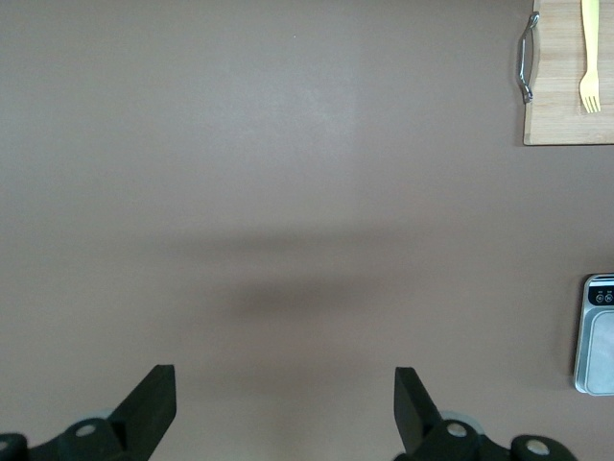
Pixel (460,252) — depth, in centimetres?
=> 57.0 centimetres
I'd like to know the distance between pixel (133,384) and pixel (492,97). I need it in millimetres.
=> 697 millimetres
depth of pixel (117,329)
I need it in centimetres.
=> 56.8 centimetres
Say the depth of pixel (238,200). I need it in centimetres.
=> 53.9 centimetres
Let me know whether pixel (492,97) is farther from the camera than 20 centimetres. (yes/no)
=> yes
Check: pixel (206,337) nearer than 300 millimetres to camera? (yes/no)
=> no
